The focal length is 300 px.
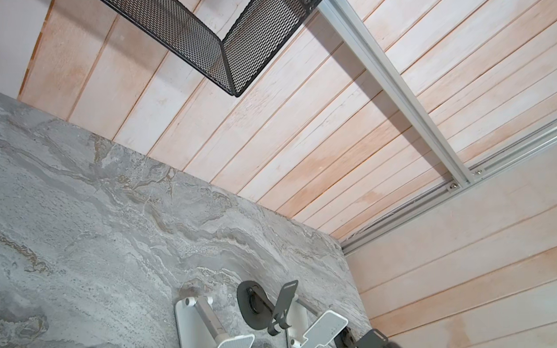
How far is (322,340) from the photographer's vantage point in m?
0.55

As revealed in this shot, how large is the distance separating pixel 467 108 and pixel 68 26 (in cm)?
74.0

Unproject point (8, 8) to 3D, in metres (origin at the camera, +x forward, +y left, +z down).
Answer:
(0.323, 0.320, -0.183)

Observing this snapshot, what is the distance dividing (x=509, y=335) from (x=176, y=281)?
0.74 metres

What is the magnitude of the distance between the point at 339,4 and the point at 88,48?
33.2cm

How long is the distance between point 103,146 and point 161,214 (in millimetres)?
142

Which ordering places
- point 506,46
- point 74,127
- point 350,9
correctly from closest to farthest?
point 350,9
point 74,127
point 506,46

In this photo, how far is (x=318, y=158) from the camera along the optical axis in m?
0.68

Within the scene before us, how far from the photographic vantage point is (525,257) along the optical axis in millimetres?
744

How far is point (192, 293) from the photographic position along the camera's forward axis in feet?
1.44

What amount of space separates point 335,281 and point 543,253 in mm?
448

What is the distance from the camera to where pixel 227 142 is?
1.875ft

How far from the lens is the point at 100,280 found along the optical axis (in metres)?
0.34

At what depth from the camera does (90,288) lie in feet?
1.09

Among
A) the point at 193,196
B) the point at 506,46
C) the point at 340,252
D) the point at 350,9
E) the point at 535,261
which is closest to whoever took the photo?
the point at 350,9

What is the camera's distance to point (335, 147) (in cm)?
67.1

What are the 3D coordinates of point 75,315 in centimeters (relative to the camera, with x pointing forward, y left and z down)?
(30.3, 23.1, 15.0)

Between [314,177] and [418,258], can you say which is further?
[418,258]

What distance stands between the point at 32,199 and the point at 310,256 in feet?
2.03

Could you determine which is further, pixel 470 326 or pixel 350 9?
pixel 470 326

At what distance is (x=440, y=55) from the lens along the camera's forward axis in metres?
0.58

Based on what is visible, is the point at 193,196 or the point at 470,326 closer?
the point at 193,196

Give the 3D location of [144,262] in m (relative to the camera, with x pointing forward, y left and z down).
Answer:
(0.407, 0.196, 0.122)
